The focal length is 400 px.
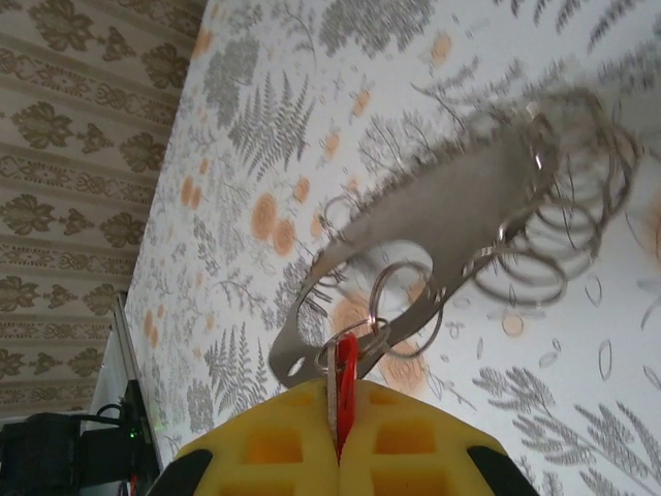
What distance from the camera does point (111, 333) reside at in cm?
74.4

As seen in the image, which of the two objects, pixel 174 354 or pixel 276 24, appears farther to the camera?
pixel 174 354

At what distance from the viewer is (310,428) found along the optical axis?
0.070m

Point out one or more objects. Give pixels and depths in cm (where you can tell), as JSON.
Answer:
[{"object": "red key", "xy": [347, 358], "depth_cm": 8.0}, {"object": "keyring", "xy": [444, 222]}]

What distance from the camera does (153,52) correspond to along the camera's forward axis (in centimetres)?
60.8

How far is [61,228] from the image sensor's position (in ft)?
2.125

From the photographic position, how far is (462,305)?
0.611ft

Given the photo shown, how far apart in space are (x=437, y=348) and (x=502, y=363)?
0.108ft

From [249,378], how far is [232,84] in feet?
1.022

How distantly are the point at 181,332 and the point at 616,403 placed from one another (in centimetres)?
42.7

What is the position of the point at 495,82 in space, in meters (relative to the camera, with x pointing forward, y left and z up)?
(0.188, -0.076, 0.078)

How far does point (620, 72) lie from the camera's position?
0.485ft

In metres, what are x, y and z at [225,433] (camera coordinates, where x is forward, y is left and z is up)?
(0.068, 0.018, -0.032)

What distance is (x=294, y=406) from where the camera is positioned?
0.253ft

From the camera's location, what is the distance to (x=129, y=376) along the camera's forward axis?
24.13 inches

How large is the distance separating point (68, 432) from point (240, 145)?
37.4cm

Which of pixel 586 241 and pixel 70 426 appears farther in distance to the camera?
pixel 70 426

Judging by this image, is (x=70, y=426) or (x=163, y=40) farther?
(x=163, y=40)
